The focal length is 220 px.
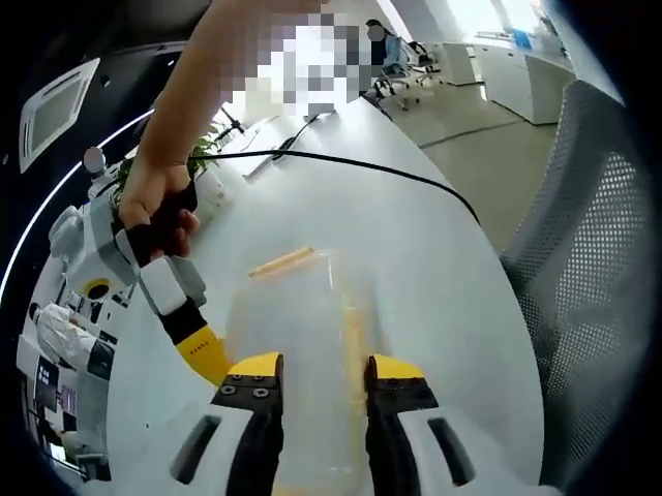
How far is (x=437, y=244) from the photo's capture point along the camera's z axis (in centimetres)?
19.9

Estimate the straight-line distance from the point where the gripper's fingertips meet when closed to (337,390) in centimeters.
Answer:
7.6

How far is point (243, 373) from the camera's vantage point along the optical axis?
0.081m

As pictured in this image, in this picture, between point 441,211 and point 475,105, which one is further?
point 475,105

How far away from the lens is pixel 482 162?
1167mm

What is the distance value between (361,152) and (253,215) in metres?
0.244

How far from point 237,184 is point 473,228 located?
639mm

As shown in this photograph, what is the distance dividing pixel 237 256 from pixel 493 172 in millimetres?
1580

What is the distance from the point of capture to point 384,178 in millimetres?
295

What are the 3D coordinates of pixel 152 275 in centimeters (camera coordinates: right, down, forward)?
(-10.1, 1.1, 9.6)

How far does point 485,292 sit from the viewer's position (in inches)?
5.86

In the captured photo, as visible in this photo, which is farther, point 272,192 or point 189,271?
point 272,192

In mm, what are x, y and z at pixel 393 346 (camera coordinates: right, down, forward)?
(55, 76, 165)

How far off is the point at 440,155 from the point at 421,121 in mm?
721

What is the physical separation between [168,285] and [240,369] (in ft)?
0.211

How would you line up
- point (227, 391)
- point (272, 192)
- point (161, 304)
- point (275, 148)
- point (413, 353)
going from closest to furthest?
point (227, 391), point (161, 304), point (413, 353), point (272, 192), point (275, 148)

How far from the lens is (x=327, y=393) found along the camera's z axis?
0.538ft

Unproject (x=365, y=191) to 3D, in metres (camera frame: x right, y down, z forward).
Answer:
(0.054, -0.090, 0.296)

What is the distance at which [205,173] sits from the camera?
0.475 meters

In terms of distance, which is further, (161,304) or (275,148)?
(275,148)

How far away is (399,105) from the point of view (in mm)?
2196

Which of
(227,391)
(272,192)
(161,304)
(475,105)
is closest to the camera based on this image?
(227,391)

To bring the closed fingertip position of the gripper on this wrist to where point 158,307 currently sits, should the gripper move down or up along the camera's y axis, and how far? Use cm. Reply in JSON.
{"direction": "up", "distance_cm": 2.1}

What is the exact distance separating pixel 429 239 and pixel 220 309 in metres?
0.303

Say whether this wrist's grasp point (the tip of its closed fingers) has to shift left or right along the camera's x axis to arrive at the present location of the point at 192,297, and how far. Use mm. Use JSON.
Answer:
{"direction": "left", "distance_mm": 80}

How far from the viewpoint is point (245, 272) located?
1.061 ft

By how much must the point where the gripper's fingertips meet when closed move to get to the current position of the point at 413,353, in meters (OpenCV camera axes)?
(0.072, 0.029, 0.029)
